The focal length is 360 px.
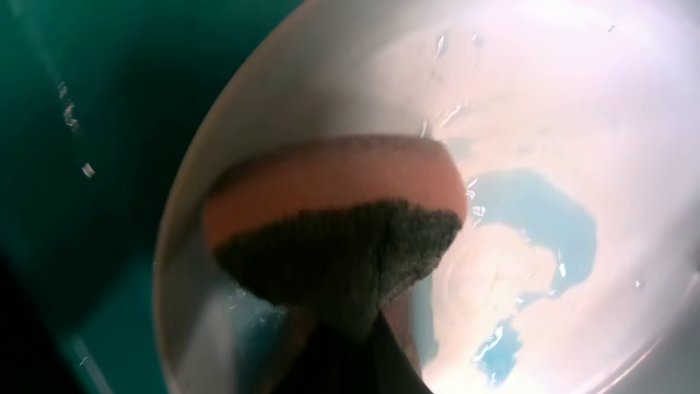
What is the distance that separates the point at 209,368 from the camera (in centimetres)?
9.4

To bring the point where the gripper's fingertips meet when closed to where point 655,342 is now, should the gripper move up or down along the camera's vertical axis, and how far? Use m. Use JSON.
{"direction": "down", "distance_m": 0.021}

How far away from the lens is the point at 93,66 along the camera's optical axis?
0.240 ft

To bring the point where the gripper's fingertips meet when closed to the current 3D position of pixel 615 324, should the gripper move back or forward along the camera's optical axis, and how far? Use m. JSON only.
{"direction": "forward", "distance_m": 0.027}

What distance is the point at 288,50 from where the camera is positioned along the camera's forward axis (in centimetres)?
7.4

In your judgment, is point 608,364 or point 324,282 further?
point 608,364

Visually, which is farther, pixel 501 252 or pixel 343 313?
pixel 501 252

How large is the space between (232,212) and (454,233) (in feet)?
0.182

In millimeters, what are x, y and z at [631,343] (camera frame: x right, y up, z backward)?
(105, -55, -132)

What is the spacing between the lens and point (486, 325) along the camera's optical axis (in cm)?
11.1

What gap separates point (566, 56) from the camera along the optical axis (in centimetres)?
8.3

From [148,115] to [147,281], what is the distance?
41 mm

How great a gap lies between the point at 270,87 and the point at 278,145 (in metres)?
0.013

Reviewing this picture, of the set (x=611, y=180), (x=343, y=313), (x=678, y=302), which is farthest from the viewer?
(x=678, y=302)

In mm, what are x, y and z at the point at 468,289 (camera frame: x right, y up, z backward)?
(35, -27, -105)

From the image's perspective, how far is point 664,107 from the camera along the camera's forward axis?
93 mm

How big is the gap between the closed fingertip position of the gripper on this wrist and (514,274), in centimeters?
5.2

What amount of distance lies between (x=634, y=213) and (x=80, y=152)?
14.7 centimetres

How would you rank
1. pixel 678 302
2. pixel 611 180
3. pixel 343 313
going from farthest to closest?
pixel 678 302 → pixel 611 180 → pixel 343 313

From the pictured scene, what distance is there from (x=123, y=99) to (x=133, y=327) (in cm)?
5.9

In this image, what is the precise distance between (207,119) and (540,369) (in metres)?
0.133

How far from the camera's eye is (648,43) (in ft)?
0.279

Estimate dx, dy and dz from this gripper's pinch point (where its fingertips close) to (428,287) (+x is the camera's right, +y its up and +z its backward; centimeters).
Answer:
(2.3, 0.8, -0.6)

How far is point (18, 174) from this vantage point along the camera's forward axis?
7.8 centimetres

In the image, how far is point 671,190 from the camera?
104mm

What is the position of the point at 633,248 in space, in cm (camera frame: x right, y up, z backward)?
(8.8, -1.6, -11.0)

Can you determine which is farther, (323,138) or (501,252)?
(501,252)
